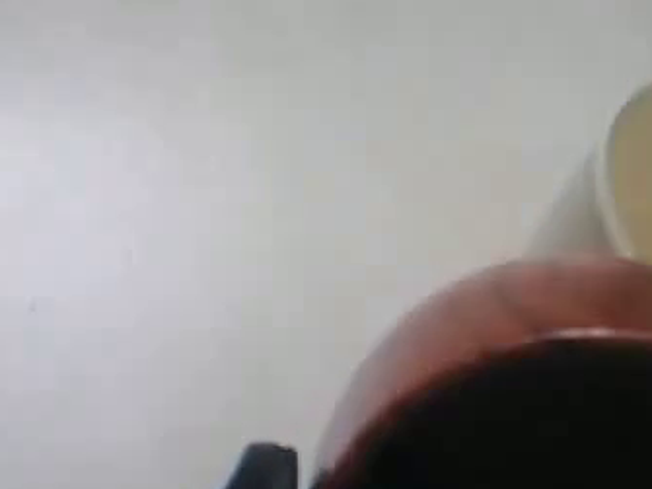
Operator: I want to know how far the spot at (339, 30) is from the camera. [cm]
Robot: The spot at (339, 30) sits about 50.2 cm away.
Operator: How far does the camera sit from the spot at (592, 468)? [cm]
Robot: It's 13.2 cm away.
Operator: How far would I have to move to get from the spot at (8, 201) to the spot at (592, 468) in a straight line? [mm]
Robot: 324 mm
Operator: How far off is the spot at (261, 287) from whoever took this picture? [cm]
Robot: Maybe 41.0 cm.
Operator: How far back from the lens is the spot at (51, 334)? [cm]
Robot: Approximately 37.7 cm.
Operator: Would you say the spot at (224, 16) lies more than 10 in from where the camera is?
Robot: Yes.
